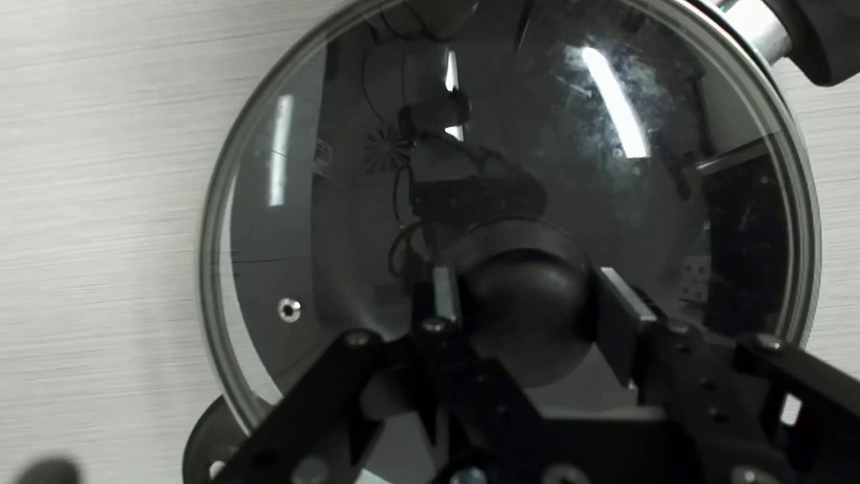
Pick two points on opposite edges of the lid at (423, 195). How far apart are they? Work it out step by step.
Real span ≈ 24.2 cm
Edges: (203, 230), (798, 137)
Span in pixels = √((798 - 203)² + (230 - 137)²) = 602 px
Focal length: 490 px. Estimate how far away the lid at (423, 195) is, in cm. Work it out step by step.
Depth = focal length · real span / span in pixels = 490 · 24.2 / 602 = 19.7 cm
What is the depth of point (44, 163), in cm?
32.0
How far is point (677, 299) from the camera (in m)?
0.21
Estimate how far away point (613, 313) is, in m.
0.15
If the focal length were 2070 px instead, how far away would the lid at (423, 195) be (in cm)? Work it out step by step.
Depth = focal length · real span / span in pixels = 2070 · 24.2 / 602 = 83.2 cm
